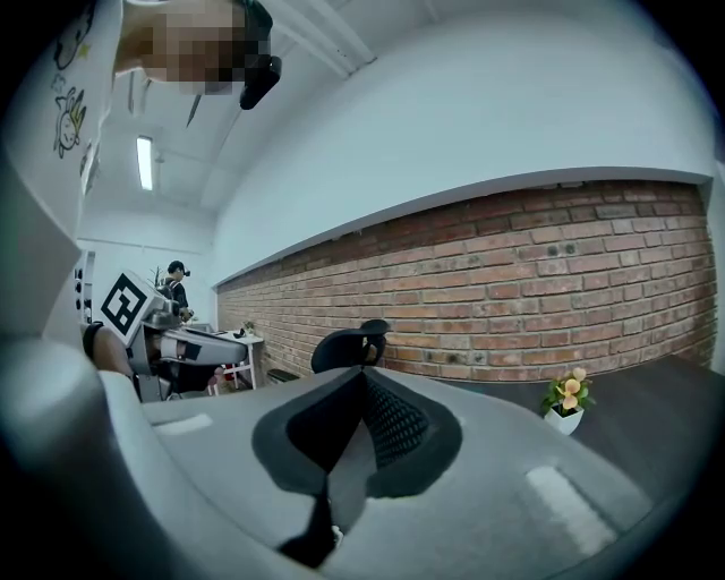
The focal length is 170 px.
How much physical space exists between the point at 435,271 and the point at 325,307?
617mm

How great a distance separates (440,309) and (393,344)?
25.0 cm

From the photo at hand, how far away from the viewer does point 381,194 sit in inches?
24.80

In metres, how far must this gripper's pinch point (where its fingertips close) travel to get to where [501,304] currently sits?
0.614

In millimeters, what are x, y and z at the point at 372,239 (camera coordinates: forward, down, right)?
(804, -209, 40)

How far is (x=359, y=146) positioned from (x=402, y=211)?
429 mm

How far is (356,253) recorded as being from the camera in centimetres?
85.5

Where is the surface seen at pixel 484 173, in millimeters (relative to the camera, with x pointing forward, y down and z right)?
(418, -341, 375)

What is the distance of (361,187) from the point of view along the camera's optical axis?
2.251ft

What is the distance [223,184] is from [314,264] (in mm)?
2765

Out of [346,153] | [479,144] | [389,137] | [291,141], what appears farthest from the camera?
[291,141]

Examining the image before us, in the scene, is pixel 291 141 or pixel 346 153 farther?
pixel 291 141

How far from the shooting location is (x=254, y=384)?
1.298m

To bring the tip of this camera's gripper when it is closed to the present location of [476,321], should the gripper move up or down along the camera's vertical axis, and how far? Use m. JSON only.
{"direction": "down", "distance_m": 0.080}

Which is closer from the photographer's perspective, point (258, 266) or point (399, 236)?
point (399, 236)

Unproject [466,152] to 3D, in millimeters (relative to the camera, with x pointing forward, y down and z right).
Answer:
(445, -440, 344)

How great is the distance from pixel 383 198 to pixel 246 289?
1.825 metres

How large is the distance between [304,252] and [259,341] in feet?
3.117

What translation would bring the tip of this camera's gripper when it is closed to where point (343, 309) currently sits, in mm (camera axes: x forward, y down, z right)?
(775, 84, -96)

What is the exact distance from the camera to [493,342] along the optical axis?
1.634ft

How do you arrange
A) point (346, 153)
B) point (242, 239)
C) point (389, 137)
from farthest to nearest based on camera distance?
point (242, 239) → point (346, 153) → point (389, 137)

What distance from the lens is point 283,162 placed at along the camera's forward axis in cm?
116.5

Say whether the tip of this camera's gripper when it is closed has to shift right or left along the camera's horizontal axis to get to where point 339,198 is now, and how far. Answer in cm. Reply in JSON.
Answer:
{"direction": "left", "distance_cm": 10.8}

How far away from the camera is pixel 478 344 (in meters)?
0.526

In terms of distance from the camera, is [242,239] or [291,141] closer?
[291,141]

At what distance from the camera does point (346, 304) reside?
34.47 inches

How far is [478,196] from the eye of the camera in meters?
0.504
